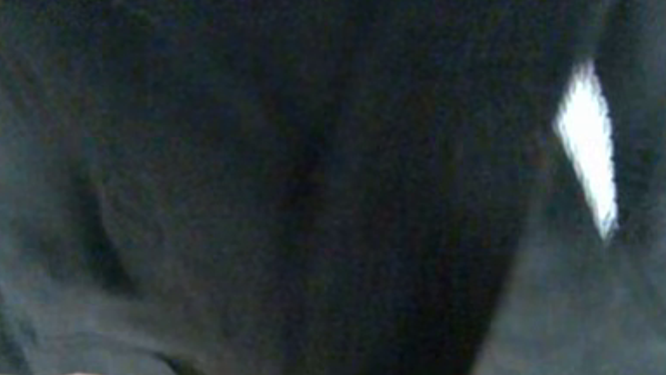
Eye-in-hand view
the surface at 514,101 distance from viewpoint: 0.111 m
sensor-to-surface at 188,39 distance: 0.142 m
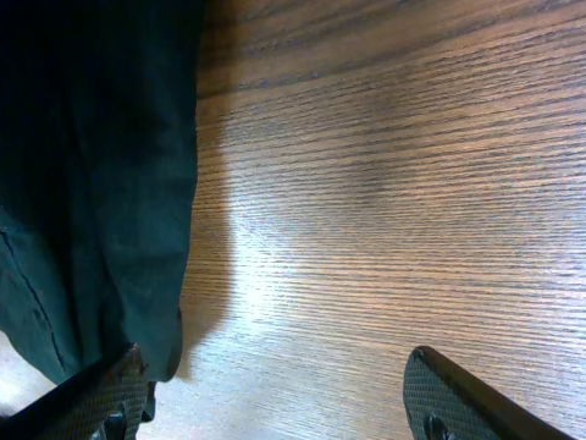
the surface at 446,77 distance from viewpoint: 0.106 m
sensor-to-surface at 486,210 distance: 0.117 m
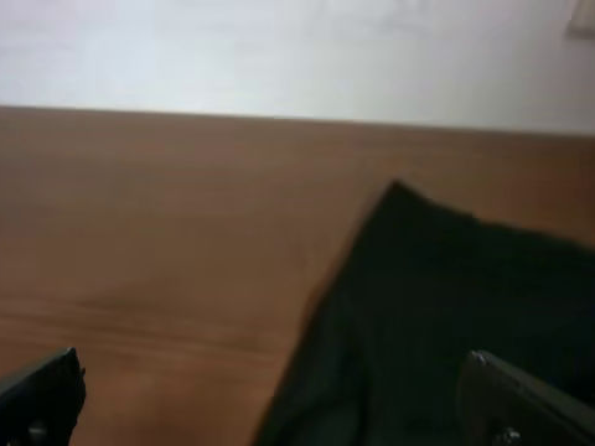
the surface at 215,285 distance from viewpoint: 0.329 m
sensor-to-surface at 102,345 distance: 0.276 m
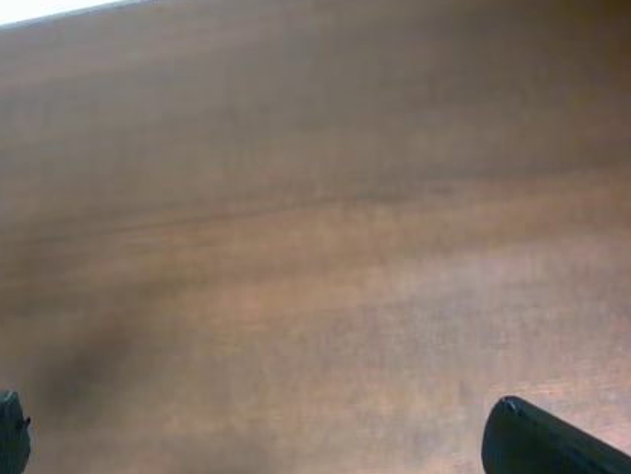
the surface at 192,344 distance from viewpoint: 0.402 m
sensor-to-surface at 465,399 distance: 0.377 m
